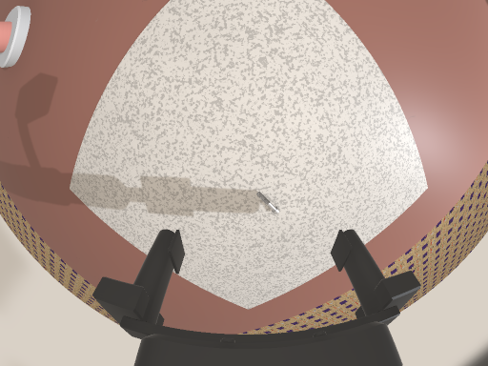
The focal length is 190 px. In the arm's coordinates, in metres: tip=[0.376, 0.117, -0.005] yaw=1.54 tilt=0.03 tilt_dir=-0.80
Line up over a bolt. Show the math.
Bolt: pixel (268, 203)
Going straight down, the gripper lands at: (258, 202)
Error right in the picture ≈ 0.008 m
Error up in the picture ≈ 0.003 m
Picture right, in the arm's axes = (cos(yaw), sin(yaw)) = (cos(1.54), sin(1.54)) = (0.031, 1.000)
Picture up, in the arm's axes = (-sin(yaw), cos(yaw)) = (-1.000, 0.031)
Move = error right × picture right + error up × picture up = 0.008 × (0.031, 1.000) + 0.003 × (-1.000, 0.031) = (-0.003, 0.008) m
New position = tip + move = (0.376, 0.117) + (-0.003, 0.008) = (0.373, 0.125) m
Distance to move = √((-0.003)² + 0.008²) = 0.009 m
Already lined up (within 0.02 m)? 0.009 < 0.02, so yes
